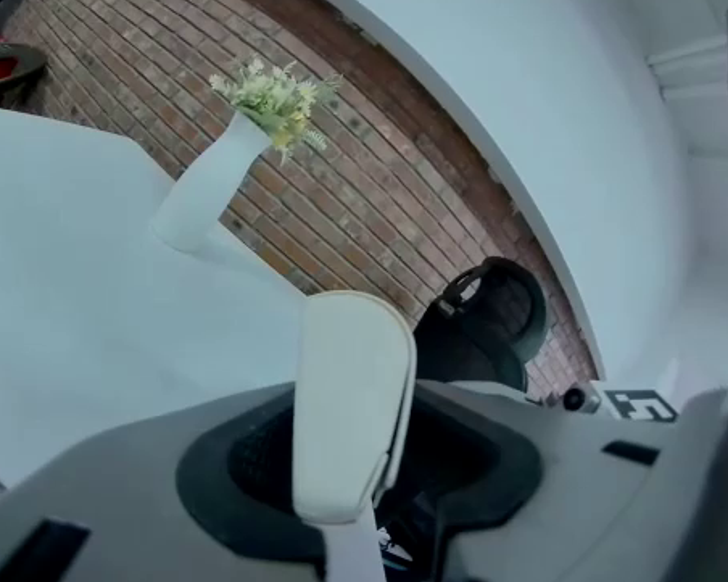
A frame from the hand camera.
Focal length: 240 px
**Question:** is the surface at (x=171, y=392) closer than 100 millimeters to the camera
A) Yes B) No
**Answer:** B)

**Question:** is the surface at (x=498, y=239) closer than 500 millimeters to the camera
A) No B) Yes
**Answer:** A)

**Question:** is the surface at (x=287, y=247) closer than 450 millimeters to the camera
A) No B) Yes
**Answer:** A)

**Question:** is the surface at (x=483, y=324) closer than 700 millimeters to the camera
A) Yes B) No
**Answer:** A)

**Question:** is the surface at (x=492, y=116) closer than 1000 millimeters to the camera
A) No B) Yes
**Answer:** B)

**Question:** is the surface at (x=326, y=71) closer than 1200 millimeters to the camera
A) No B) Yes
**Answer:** B)

